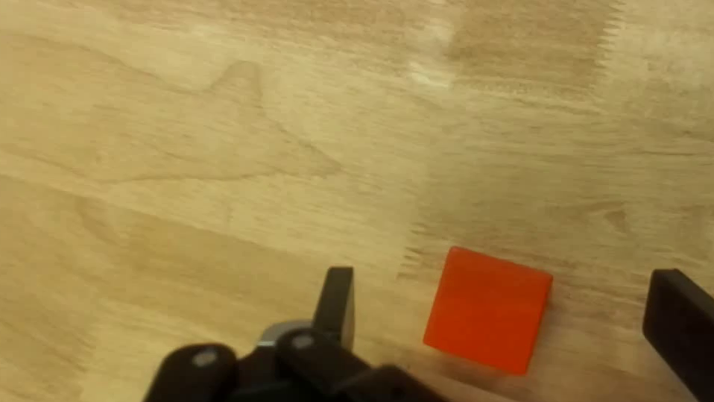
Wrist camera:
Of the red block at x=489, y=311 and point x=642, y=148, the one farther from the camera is point x=642, y=148.
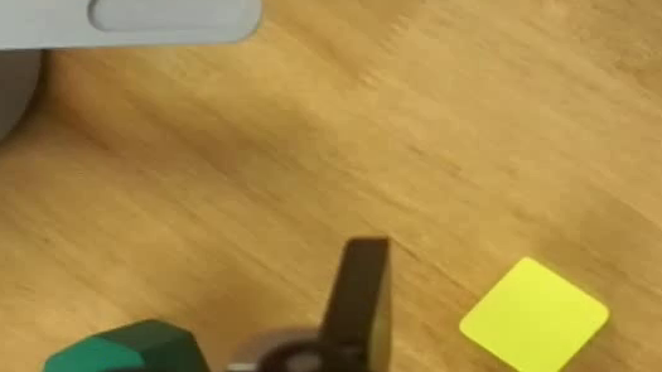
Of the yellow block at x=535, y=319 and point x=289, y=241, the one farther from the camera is point x=289, y=241.
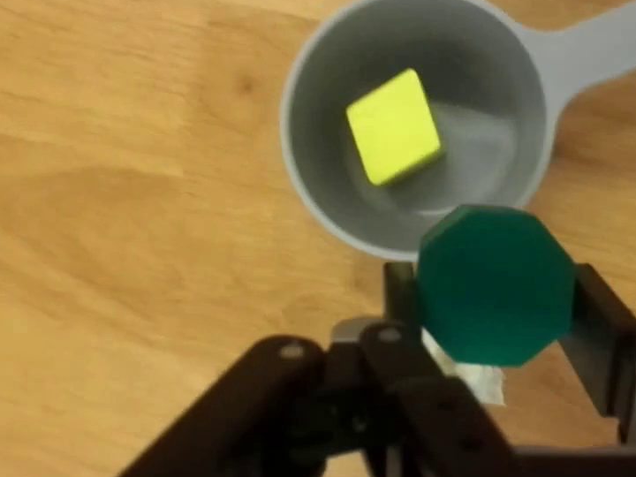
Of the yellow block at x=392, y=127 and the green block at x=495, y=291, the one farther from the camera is the yellow block.
